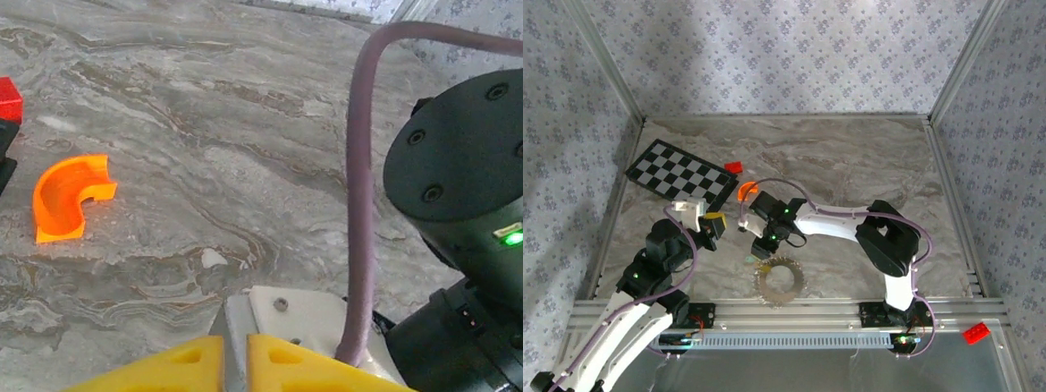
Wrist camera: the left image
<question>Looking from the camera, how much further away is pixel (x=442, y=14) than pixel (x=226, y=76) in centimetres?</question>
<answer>35.1 cm</answer>
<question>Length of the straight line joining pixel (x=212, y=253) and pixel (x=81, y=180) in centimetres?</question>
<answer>11.6 cm</answer>
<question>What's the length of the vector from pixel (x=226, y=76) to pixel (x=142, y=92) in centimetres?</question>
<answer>12.0 cm</answer>
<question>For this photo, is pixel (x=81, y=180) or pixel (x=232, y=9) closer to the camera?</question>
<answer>pixel (x=81, y=180)</answer>
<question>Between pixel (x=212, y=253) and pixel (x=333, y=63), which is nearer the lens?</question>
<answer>pixel (x=212, y=253)</answer>
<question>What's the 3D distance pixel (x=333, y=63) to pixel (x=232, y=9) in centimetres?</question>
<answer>17.3 cm</answer>
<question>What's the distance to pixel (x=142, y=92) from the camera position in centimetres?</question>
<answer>45.0 cm</answer>
